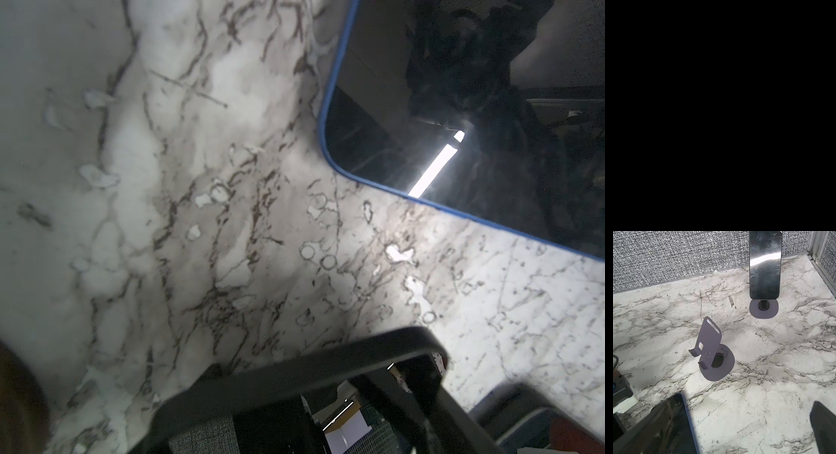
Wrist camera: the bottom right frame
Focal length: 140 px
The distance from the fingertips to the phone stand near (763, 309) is 0.34 metres.
